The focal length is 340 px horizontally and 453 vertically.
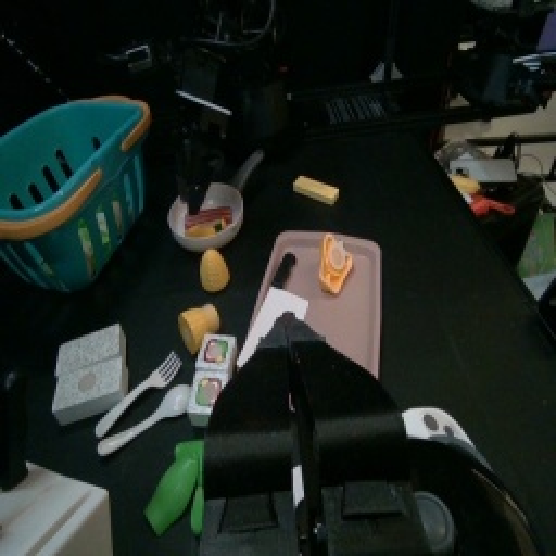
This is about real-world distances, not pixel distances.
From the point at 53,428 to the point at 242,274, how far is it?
261mm

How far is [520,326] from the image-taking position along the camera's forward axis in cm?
39.6

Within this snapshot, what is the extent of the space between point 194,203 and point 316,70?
1.526ft

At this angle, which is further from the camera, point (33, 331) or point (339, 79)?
point (339, 79)

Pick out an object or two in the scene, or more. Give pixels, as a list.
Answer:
- white fork (131, 398)

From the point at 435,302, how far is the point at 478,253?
10.5 centimetres

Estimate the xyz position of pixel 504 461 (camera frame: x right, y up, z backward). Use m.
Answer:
(0.210, -0.127, -0.314)

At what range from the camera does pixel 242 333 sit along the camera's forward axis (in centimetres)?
42.6

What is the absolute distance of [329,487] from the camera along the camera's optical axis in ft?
0.203

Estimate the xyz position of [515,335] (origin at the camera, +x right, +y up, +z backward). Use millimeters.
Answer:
(274, -48, -390)

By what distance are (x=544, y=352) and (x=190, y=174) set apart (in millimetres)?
452

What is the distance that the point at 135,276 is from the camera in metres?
0.499

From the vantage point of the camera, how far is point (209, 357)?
0.374 metres

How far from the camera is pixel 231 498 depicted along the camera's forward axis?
0.062m

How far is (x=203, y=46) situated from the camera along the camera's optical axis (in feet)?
1.317

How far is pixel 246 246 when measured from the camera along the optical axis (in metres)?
0.520

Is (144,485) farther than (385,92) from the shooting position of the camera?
No

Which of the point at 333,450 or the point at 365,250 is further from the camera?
the point at 365,250
